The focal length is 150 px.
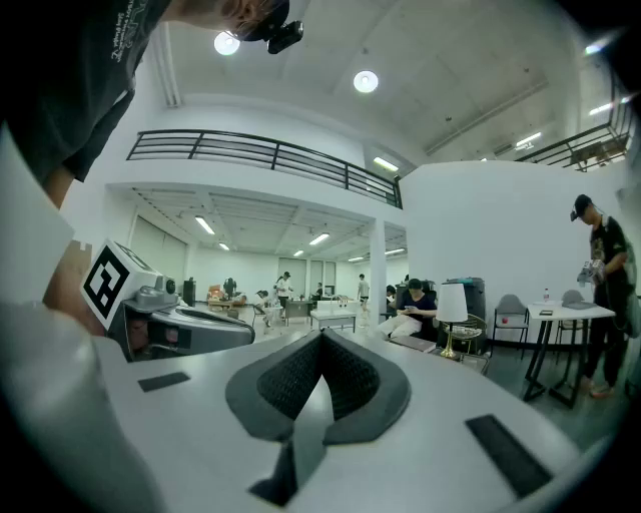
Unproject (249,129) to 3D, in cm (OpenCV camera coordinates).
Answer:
(-146.4, -258.0, 240.8)

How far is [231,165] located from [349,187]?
89.44 inches

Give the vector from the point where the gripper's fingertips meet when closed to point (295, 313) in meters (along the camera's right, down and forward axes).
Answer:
(-0.777, 1.736, 4.381)

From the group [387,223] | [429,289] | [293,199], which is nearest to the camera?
[429,289]

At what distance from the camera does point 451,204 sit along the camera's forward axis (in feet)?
7.47

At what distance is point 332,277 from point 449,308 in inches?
197.96

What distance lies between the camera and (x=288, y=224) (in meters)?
3.81

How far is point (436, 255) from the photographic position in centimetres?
255.5

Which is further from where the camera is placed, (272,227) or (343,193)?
(272,227)

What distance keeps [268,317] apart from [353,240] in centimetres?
350.3

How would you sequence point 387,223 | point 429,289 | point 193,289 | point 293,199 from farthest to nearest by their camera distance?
point 193,289 → point 387,223 → point 293,199 → point 429,289

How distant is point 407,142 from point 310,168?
13.873 feet

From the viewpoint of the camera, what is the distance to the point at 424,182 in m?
2.83

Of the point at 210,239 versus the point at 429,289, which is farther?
the point at 210,239

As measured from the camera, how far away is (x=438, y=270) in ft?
8.14

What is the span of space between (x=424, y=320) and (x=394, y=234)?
3522 millimetres

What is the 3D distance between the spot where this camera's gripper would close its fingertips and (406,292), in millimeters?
2421

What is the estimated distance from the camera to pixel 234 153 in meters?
2.21

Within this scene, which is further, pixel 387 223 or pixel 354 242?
pixel 354 242

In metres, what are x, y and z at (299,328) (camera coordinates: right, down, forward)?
(-0.594, 2.031, 3.966)

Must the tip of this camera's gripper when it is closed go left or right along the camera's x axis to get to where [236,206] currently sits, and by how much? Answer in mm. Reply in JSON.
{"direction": "left", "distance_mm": 1830}

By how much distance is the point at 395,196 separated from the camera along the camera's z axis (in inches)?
142.72

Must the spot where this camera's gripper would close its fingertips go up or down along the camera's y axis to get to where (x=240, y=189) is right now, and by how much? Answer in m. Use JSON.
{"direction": "up", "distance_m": 1.062}

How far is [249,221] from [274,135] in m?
2.18

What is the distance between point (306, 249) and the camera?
17.231 ft

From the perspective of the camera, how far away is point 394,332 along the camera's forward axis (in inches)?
57.83

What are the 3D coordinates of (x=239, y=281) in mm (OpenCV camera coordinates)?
(-3254, 1026, 5591)
